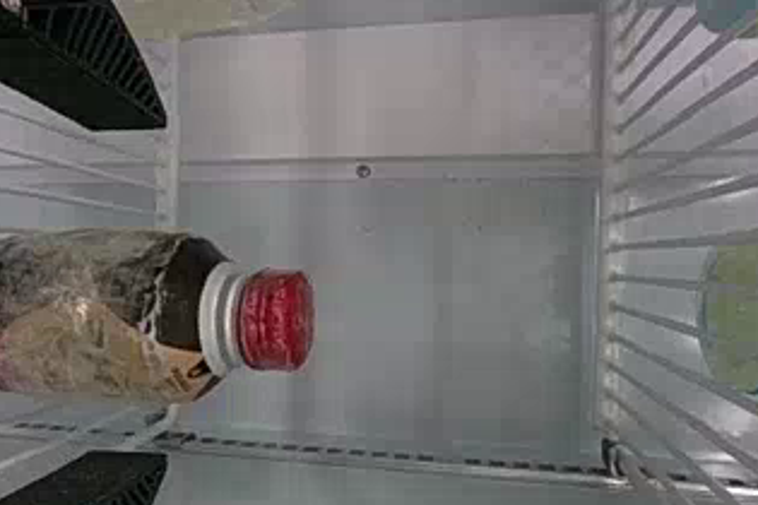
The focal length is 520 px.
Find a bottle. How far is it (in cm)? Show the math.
Pixel: (102, 313)
Edges: (129, 394), (136, 231)
Span in the image = sqrt((136 - 129)^2 + (394 - 231)^2) = 163 px
Physical span: about 6.1 cm
Distance from the camera = focal length * physical span / span in the image = 520 * 6.1 / 163 = 19.5 cm
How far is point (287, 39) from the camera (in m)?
0.345
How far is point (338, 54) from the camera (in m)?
0.340
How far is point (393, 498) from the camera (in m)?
0.271
